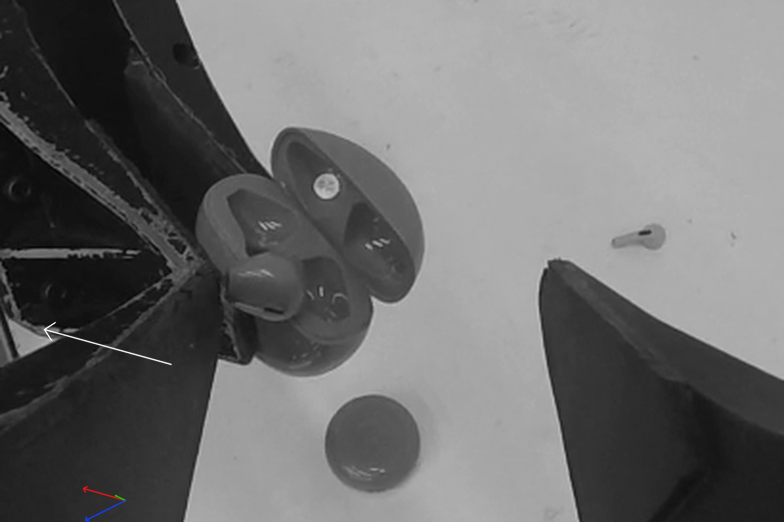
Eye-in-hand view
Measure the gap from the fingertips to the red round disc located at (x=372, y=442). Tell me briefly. Close to 25.5 centimeters.
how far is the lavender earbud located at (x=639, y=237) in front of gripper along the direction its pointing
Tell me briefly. Approx. 19.2 centimeters.
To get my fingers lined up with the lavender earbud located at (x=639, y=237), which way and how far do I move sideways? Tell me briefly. Roughly 15.8 centimeters to the right.
